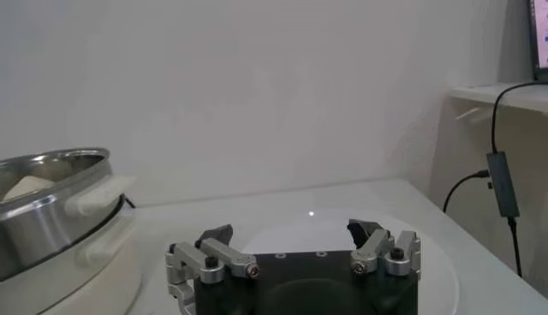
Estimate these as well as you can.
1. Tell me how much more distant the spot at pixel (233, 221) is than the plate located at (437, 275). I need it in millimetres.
239
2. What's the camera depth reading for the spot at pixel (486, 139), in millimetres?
662
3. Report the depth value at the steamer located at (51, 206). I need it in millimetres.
304
